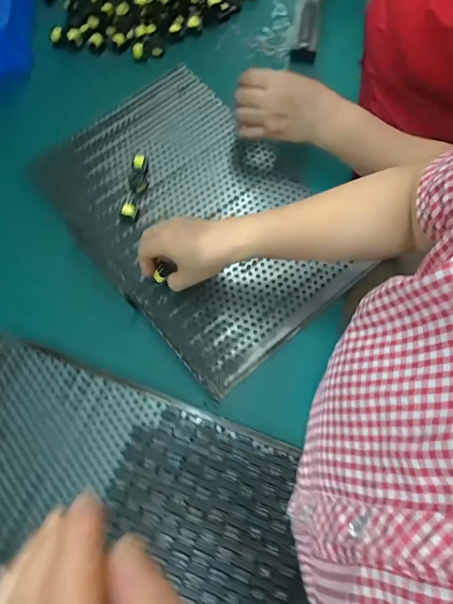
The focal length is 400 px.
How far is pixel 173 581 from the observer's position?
1.275ft

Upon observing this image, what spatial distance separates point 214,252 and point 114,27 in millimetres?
442

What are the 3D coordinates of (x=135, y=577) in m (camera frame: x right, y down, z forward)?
(-0.033, 0.099, 0.143)

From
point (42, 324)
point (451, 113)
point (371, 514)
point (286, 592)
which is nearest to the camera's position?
point (371, 514)

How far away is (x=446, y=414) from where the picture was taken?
0.177 m

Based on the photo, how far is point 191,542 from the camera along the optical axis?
40.0 centimetres

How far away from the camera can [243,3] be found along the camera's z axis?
24.81 inches

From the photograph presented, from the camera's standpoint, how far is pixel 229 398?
45.6 centimetres

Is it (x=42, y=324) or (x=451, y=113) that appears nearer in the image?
(x=451, y=113)

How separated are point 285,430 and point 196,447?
0.328 feet

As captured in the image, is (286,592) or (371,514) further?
(286,592)

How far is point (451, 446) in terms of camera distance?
16.6cm

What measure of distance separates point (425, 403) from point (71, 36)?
2.244 ft

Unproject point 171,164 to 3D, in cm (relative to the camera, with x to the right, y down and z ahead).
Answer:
(-7.7, -19.2, 55.2)

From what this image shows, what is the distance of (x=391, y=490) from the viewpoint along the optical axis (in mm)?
196

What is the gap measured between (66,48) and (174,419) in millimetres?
563

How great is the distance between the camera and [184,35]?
610mm

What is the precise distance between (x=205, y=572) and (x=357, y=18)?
76.9cm

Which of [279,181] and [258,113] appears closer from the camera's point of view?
[258,113]

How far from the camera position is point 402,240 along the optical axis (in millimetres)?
370

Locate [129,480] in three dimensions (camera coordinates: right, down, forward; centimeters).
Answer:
(-10.1, 18.8, 41.7)

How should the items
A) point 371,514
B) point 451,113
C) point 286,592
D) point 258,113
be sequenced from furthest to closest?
point 451,113 > point 258,113 > point 286,592 > point 371,514

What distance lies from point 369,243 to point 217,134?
300 mm
